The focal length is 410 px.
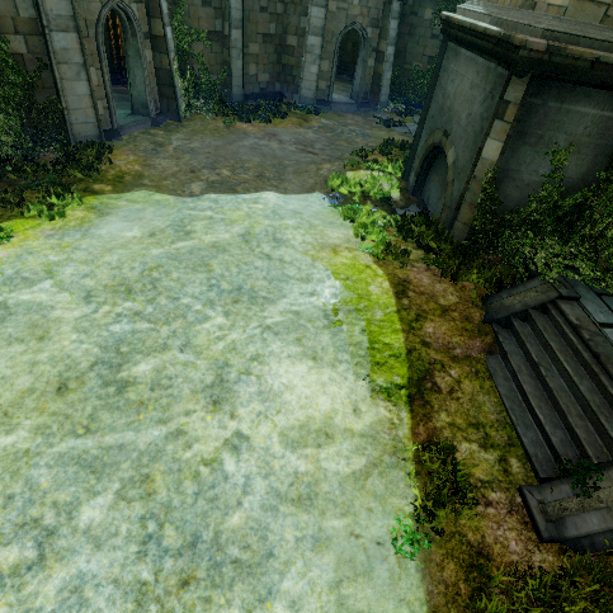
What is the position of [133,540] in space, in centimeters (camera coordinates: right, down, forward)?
(-192, 259, 499)

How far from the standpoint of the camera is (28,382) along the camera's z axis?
5969 mm

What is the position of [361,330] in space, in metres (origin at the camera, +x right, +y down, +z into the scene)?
(1.03, 0.42, 7.55)

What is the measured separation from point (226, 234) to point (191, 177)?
3946mm

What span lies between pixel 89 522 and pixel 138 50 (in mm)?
14495

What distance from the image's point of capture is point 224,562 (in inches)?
195

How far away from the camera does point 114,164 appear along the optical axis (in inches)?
479

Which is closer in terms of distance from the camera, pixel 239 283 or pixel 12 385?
pixel 12 385

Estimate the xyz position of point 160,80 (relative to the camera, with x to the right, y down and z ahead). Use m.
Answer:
(-5.48, -8.58, 14.96)

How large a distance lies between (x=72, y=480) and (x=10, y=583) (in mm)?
999

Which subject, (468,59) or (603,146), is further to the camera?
(468,59)

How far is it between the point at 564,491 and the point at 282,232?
23.7 feet

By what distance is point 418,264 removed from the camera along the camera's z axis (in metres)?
9.43

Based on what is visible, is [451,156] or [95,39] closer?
[451,156]

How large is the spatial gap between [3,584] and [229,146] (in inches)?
516

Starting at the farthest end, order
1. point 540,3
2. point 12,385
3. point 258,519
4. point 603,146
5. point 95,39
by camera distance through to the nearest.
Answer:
point 95,39
point 603,146
point 540,3
point 12,385
point 258,519

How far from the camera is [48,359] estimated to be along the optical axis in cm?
626

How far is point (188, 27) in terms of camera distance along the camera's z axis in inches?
625

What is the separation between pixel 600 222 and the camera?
28.2 ft

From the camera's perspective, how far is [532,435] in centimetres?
654

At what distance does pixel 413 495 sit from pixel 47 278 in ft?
23.2

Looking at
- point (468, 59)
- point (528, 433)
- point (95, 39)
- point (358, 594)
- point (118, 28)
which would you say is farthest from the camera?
point (118, 28)

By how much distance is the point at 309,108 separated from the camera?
18.8 metres
